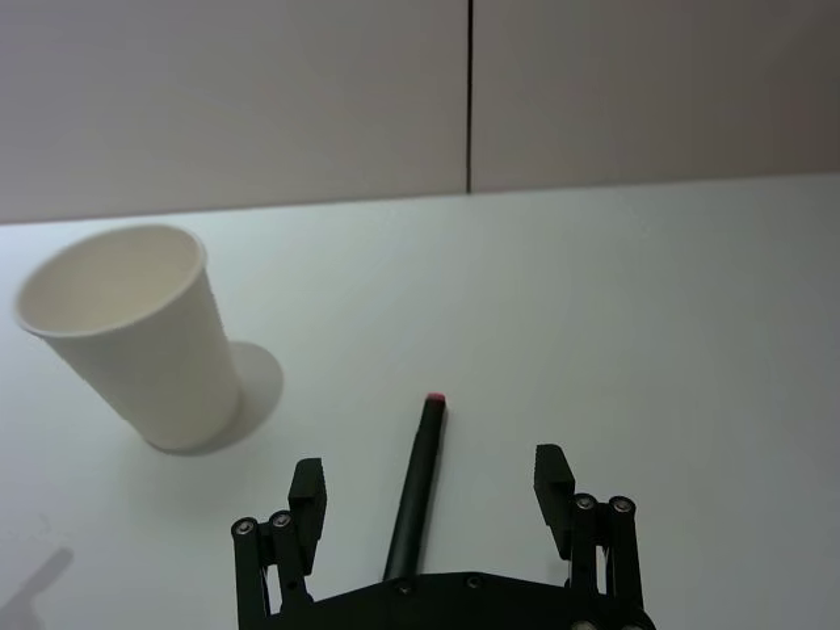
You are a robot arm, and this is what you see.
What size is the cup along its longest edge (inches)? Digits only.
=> 4.8
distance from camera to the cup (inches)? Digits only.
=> 11.4
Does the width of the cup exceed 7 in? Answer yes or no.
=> no
